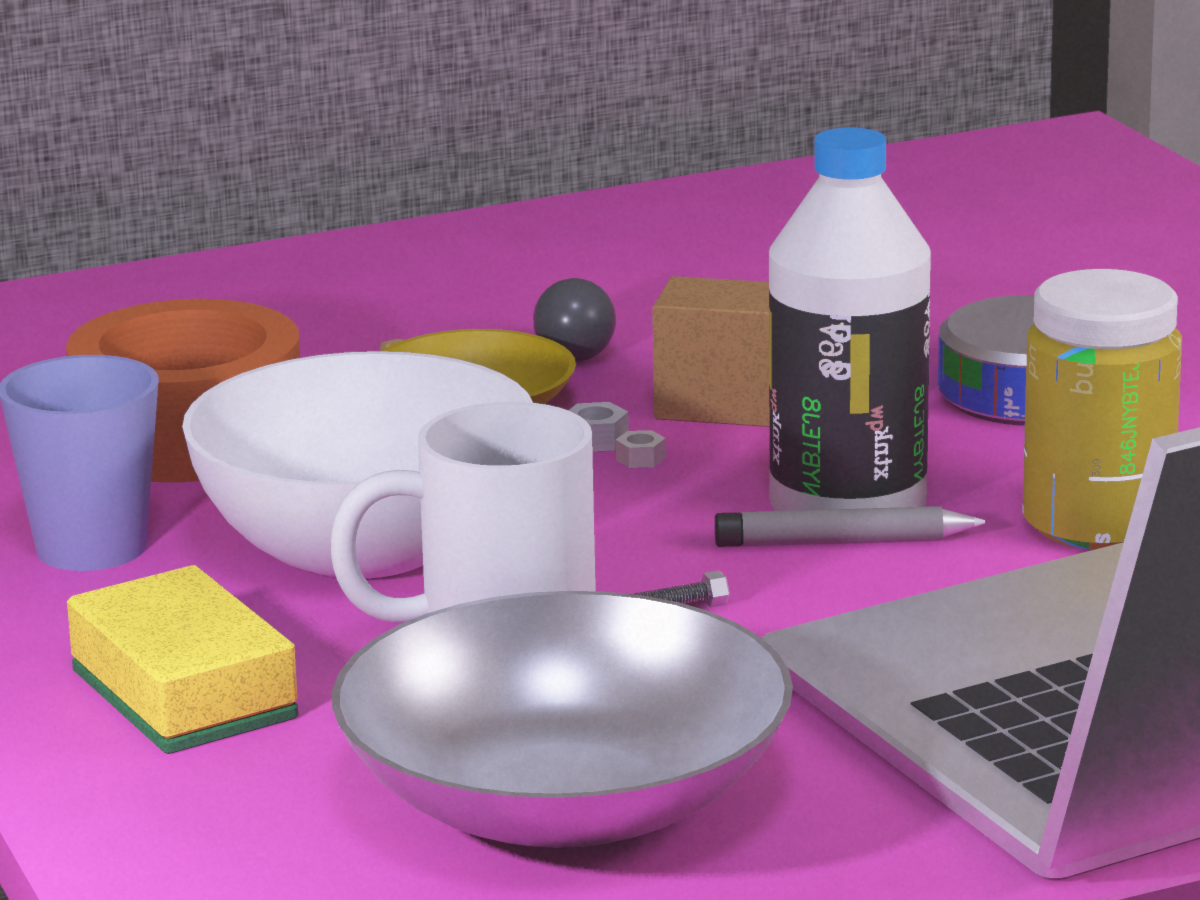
<question>Find the distance between the bolt at pixel [693, 592] and the camera. Answer in metres.</question>
<answer>The bolt at pixel [693, 592] appears at a camera distance of 1.53 metres.</answer>
<question>Find the distance between the surface at [763, 384] and the camera. Answer in metres.</question>
<answer>The surface at [763, 384] appears at a camera distance of 1.70 metres.</answer>
<question>Find the distance between the bowl at pixel [562, 713] and the camera. Answer in metres.</question>
<answer>The bowl at pixel [562, 713] appears at a camera distance of 1.43 metres.</answer>
<question>Find the distance between the mug at pixel [485, 509] and the camera. Answer in metres.</question>
<answer>The mug at pixel [485, 509] appears at a camera distance of 1.44 metres.</answer>
<question>Find the distance between the cup at pixel [84, 456] and the camera. Answer in metres.</question>
<answer>The cup at pixel [84, 456] appears at a camera distance of 1.55 metres.</answer>
<question>Find the distance between the surface at [889, 141] and the camera. Answer in metres.</question>
<answer>The surface at [889, 141] appears at a camera distance of 2.18 metres.</answer>
<question>Tell me whether the surface at [392, 606] is closer to the camera than the surface at [363, 181]. (yes/no)</question>
<answer>yes</answer>
